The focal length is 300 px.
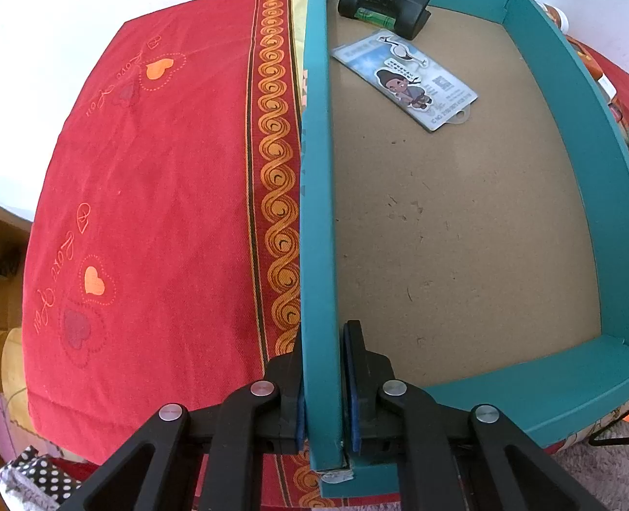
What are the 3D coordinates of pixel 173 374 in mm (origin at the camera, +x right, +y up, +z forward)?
(-71, -58, 128)

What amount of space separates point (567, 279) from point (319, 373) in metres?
0.157

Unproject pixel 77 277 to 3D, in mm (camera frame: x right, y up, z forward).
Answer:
(-147, -14, 141)

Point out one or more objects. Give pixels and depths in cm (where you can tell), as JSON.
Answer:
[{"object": "cartoon card", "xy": [406, 82], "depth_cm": 15.7}, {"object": "teal box", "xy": [625, 218]}, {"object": "black gadget", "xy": [384, 0], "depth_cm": 15.3}]

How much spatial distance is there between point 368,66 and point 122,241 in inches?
7.17

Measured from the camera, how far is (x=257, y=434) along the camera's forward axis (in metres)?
0.066

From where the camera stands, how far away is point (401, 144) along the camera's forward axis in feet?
0.489

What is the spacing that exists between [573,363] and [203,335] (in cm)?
19.4

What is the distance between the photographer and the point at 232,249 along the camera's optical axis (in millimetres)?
140

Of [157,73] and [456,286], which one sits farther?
[157,73]

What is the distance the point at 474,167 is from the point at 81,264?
0.240 metres

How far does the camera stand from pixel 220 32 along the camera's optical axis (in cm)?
18.0

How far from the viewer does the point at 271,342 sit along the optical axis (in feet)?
0.427

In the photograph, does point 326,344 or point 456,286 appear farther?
point 456,286

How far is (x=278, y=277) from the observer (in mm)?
136

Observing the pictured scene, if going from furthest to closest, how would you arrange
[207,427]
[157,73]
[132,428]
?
[157,73]
[132,428]
[207,427]

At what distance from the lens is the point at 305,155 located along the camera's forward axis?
0.093 metres

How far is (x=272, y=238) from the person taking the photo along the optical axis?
140 mm
